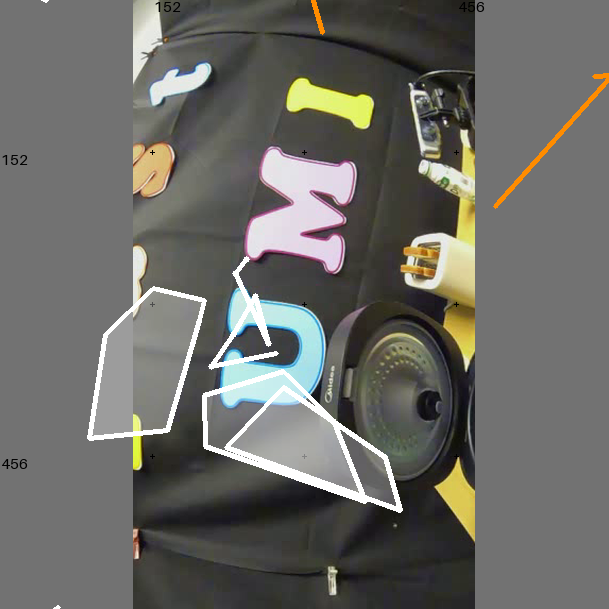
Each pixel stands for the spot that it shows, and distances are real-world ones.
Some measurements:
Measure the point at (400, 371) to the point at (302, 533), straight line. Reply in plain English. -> Around 778 millimeters.
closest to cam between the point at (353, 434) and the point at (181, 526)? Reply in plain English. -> Looks like the point at (353, 434).
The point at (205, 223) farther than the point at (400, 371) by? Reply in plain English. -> About 557 millimeters.
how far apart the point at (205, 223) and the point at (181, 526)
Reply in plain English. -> Roughly 948 millimeters.
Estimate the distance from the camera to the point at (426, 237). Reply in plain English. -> 754 millimeters from the camera.
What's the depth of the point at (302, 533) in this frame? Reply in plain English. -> About 873 millimeters from the camera.
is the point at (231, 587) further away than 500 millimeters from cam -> yes
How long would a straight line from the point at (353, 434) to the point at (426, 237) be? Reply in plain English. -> That's roughly 582 millimeters.
